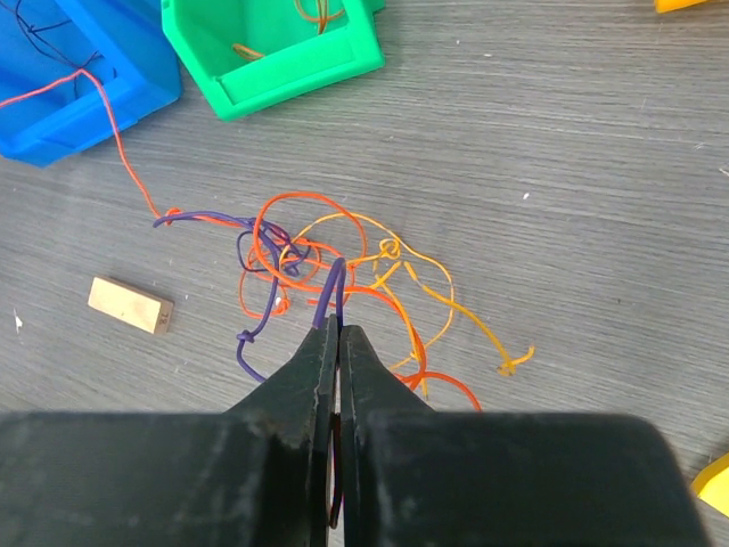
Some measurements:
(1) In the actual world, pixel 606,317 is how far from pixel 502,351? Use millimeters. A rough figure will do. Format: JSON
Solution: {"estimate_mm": 57}
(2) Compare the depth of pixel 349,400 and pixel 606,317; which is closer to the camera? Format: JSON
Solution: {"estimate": "pixel 349,400"}
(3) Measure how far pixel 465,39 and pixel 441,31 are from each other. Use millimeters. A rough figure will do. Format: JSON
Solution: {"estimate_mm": 17}
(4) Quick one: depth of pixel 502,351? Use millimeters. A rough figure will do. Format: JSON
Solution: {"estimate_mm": 283}
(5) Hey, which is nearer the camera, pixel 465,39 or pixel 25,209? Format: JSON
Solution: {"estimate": "pixel 465,39"}
